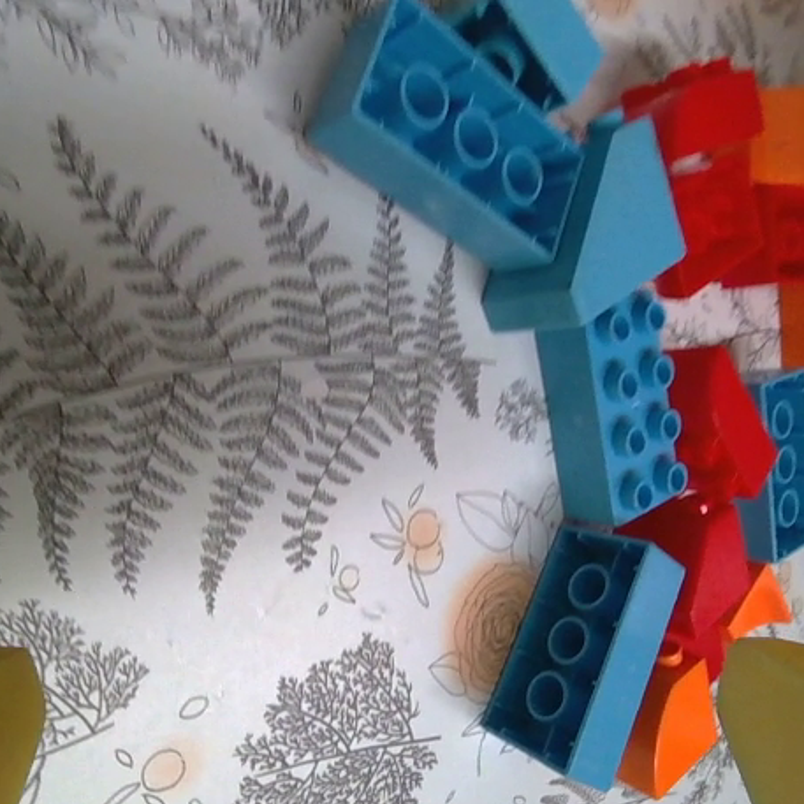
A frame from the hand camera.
1. If a cursor moved straight across the picture from right to left, would it pass the light blue lego at pixel (565, 699) before the large light blue brick at pixel (780, 518)?
(a) yes
(b) no
b
2. If a tool must reach the light blue lego at pixel (565, 699) from the side facing the large light blue brick at pixel (780, 518), is that left or right, from the camera's view?
(a) right
(b) left
a
